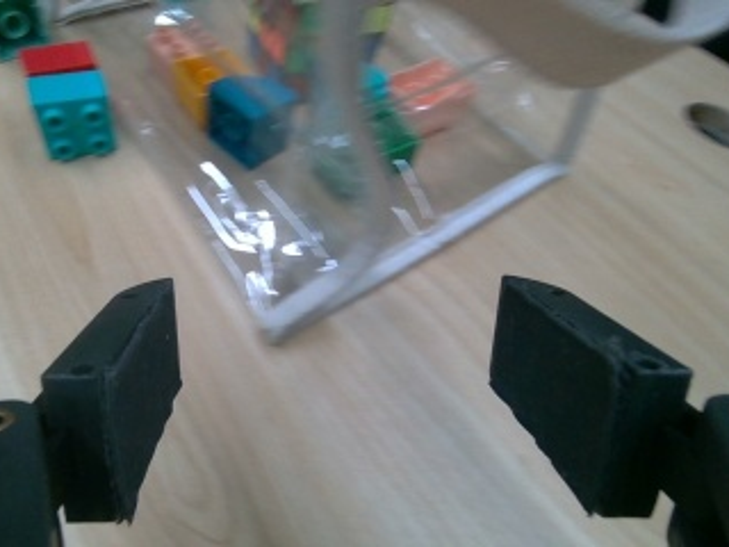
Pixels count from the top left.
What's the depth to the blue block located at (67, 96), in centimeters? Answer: 21.0
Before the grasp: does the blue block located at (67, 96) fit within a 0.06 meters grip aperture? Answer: yes
